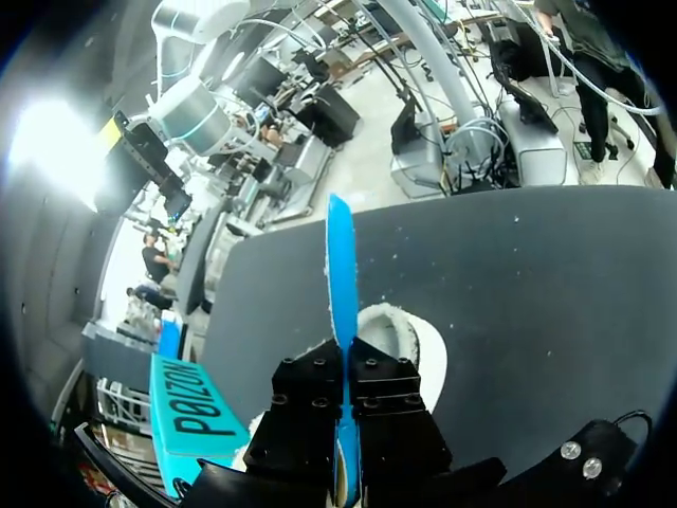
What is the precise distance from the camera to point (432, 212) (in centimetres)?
21.3

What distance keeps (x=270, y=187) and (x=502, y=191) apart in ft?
7.462

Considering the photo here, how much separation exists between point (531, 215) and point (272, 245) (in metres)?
0.414

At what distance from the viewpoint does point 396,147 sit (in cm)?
86.8

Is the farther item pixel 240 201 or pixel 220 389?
pixel 240 201

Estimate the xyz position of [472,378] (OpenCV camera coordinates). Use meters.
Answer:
(0.096, 0.088, 0.132)

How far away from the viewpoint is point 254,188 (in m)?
2.925

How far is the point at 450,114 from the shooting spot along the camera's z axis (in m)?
1.209

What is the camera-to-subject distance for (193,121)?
10.44 inches

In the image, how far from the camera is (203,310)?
1.048m

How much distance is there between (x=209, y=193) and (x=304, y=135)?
2.508 meters

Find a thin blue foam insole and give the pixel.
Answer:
(341, 276)

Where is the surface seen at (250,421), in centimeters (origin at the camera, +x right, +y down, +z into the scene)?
(-15.6, 26.4, 27.2)

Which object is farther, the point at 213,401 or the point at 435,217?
the point at 213,401

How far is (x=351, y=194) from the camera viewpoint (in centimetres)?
156.4

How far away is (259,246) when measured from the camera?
46.4 cm

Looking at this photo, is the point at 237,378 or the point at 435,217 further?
the point at 237,378

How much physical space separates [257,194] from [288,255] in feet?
9.978
